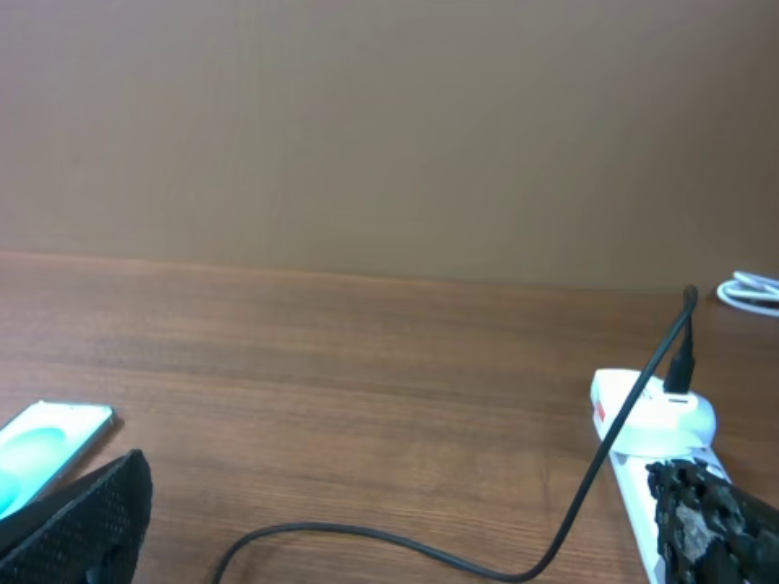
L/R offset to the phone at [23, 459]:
Left 25 centimetres
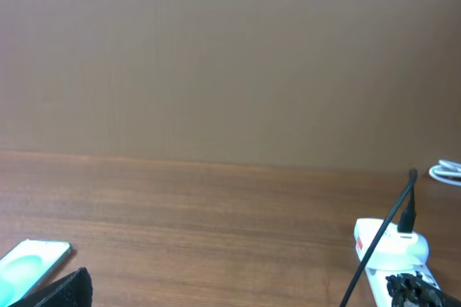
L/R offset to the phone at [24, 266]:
Left 25 centimetres
